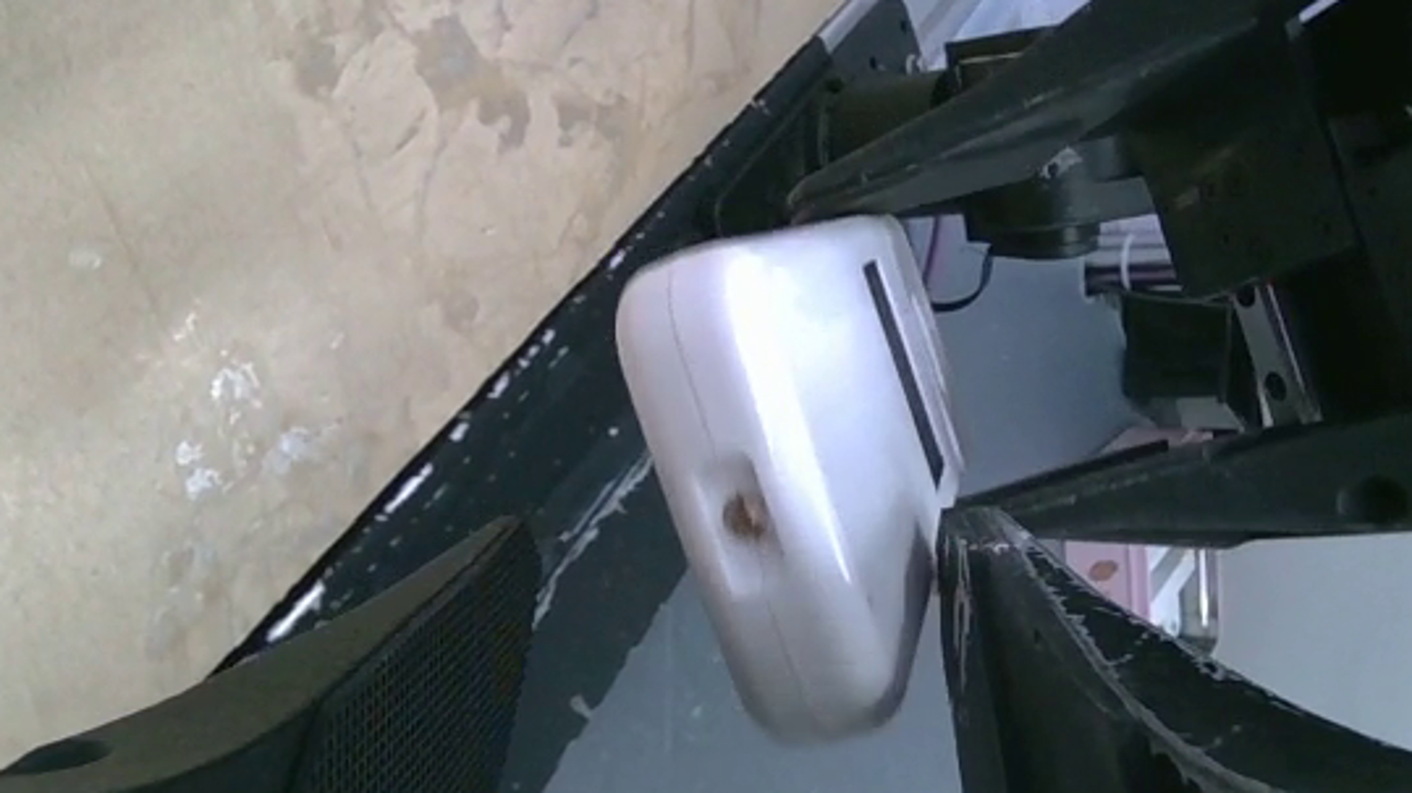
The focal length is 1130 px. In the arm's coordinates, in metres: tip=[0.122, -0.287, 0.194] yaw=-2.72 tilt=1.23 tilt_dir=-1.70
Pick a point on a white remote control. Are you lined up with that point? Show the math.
White remote control: at (774, 323)
Going straight down, the gripper lands at: (750, 524)
Gap right in the picture ~ -0.032 m, after correcting for the viewing angle (in raw pixels, the point is right of the landing spot)
Gap up in the picture ~ 0.023 m
Picture right, in the arm's axes = (cos(yaw), sin(yaw)) = (cos(-2.72), sin(-2.72)) = (-0.912, -0.409)
Picture up, in the arm's axes = (-sin(yaw), cos(yaw)) = (0.409, -0.912)
Move = gap right * picture right + gap up * picture up = -0.032 * (-0.912, -0.409) + 0.023 * (0.409, -0.912) = (0.039, -0.008) m
Goal = tip + move = (0.122, -0.287) + (0.039, -0.008) = (0.161, -0.295) m
Distance to move = sqrt(0.039**2 + (-0.008)**2) = 0.040 m
Lined up (within 0.02 m)? 0.040 >= 0.02, so no
